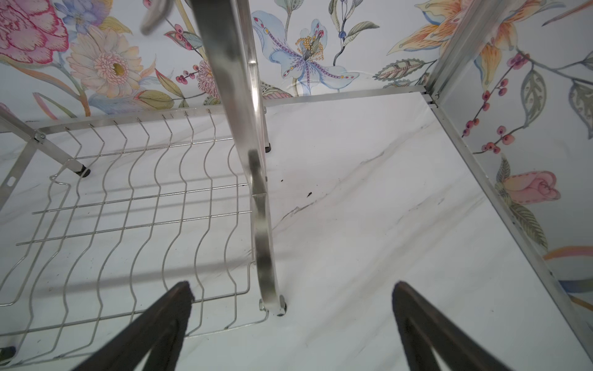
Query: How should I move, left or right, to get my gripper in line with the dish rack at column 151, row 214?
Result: Left.
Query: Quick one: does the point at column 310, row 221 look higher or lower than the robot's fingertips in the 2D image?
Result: Higher.
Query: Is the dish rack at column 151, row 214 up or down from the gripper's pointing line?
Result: Down.
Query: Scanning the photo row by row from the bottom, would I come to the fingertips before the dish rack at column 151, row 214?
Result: Yes.
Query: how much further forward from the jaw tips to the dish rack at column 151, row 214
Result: 7.5 in.
